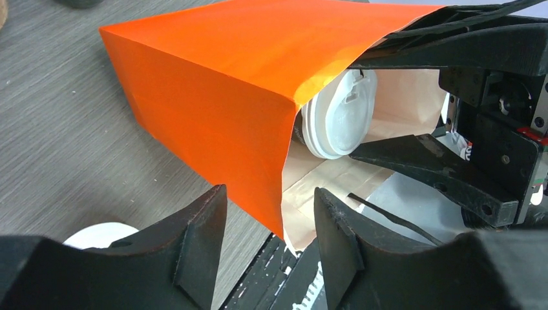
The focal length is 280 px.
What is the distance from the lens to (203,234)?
0.314ft

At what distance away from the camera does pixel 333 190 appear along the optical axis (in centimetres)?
23.0

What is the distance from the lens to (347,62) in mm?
136

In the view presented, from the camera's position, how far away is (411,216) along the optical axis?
23.66 inches

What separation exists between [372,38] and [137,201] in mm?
301

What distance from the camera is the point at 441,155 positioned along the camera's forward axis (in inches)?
8.63

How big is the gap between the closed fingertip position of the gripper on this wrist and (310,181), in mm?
93

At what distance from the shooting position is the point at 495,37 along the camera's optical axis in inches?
5.64

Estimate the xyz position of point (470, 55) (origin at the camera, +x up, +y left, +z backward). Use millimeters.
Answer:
(57, -111, -156)

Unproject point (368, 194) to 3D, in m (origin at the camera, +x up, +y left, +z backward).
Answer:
(-0.030, -0.078, -0.229)

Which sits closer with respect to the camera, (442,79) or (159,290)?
(159,290)

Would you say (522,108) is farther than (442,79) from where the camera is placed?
No

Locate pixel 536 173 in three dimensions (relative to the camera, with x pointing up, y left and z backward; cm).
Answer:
(-0.9, -15.1, -15.8)

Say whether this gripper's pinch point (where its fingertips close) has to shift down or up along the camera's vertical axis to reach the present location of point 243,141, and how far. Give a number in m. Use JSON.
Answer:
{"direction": "up", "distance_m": 0.027}

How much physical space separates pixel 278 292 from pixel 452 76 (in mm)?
353

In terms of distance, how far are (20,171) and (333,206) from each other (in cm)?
32.3

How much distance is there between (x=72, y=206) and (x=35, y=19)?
205mm

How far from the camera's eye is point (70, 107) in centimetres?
30.4

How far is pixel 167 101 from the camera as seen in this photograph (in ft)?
0.75

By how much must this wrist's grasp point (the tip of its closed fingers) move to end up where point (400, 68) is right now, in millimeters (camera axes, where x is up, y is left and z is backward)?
(77, -87, -36)

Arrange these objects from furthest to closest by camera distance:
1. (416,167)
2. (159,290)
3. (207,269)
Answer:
(416,167)
(207,269)
(159,290)

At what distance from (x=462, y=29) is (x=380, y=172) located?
120 millimetres

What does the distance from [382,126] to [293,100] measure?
0.661 feet

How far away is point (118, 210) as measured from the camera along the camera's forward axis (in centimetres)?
31.6

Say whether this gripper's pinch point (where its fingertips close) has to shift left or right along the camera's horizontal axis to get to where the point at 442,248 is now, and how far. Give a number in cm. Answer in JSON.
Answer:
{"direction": "right", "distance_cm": 2.7}

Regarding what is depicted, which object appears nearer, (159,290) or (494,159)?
(159,290)

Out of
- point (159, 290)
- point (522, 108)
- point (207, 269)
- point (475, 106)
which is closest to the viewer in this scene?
point (159, 290)
